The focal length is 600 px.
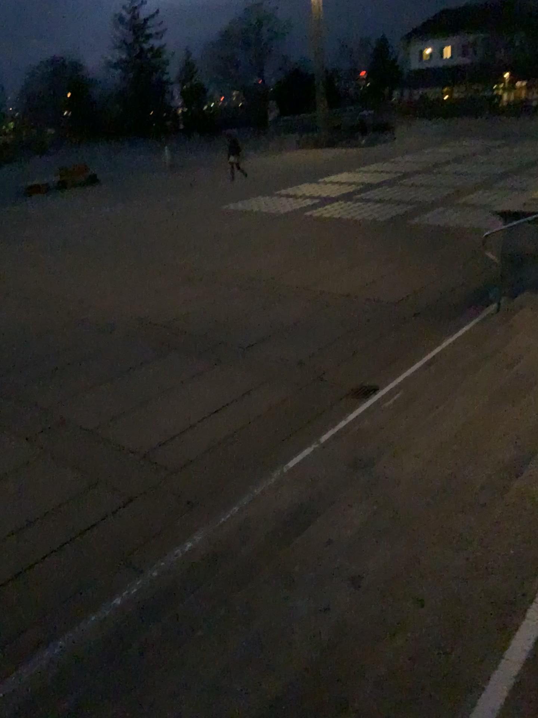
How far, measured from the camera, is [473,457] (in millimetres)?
3092

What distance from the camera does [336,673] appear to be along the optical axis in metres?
1.95

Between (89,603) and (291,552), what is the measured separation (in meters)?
1.26

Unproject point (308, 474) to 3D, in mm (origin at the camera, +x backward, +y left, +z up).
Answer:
(-3928, -266, -808)

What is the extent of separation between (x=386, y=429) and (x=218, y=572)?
5.32ft

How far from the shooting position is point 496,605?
6.38ft

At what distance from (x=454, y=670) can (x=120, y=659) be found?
5.03ft

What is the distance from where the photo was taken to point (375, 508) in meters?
3.03

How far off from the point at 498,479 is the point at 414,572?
0.69m

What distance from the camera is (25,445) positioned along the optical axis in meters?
4.97

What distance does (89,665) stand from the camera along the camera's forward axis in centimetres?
269

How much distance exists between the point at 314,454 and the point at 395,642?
7.63 ft

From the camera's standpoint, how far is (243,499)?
4.01 m

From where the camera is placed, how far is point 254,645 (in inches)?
90.7

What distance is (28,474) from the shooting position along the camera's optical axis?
4.66 meters

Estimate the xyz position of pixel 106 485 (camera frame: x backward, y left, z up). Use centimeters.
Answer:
(-447, 121, -100)

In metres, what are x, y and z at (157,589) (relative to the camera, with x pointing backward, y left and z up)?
(-3.20, 0.59, -1.27)
